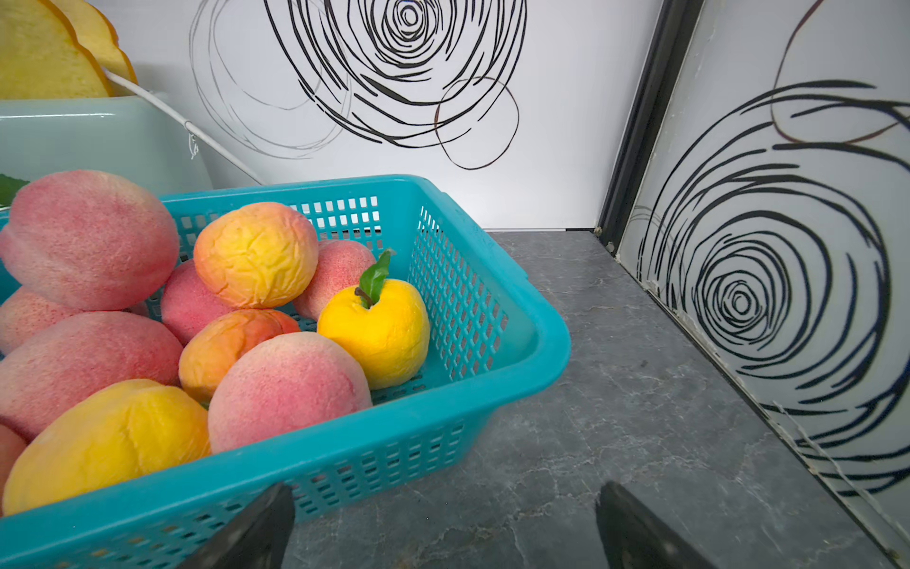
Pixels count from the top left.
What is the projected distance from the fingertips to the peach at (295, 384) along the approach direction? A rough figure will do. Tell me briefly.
Close to 5 cm.

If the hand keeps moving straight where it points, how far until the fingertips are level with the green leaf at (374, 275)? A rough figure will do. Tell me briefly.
About 13 cm.

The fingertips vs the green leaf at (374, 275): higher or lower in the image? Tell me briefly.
The fingertips are lower in the image.

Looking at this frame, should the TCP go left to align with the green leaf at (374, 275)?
yes

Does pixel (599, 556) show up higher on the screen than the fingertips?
No.

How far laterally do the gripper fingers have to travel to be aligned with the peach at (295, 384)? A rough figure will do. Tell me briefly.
Estimate: 7 cm to the left.

